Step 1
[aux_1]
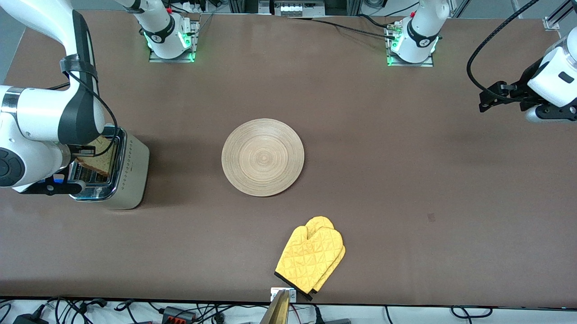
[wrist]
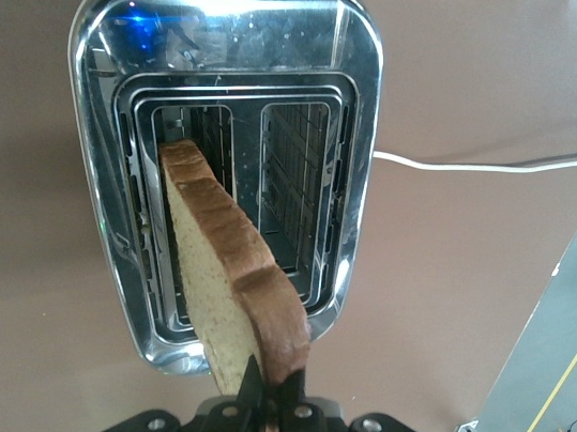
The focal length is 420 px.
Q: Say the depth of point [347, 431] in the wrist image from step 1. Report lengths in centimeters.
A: 11.2cm
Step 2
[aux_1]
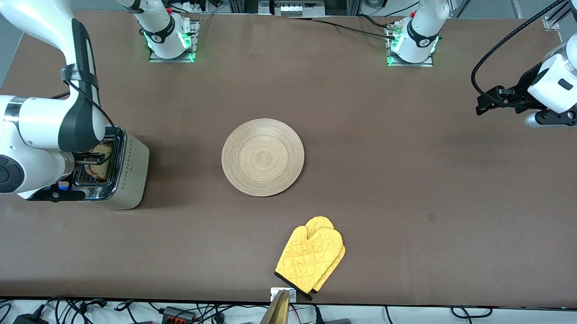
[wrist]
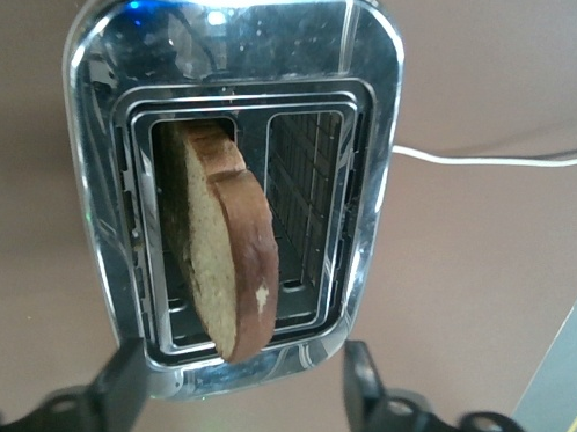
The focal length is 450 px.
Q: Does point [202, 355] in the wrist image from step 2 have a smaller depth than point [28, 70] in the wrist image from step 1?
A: yes
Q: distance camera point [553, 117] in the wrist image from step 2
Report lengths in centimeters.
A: 50.5cm
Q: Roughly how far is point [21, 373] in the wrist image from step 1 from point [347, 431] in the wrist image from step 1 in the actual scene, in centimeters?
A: 48.9cm
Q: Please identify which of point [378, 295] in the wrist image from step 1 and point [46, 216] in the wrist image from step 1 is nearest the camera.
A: point [46, 216] in the wrist image from step 1
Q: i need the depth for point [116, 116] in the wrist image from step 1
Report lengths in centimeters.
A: 19.1cm
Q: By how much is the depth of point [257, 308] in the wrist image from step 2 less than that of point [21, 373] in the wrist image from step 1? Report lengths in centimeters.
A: 28.3cm
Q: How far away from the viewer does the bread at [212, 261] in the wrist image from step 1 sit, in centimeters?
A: 15.9cm
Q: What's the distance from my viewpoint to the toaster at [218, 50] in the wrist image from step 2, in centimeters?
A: 17.5cm
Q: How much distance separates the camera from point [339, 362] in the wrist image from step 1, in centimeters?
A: 64.4cm
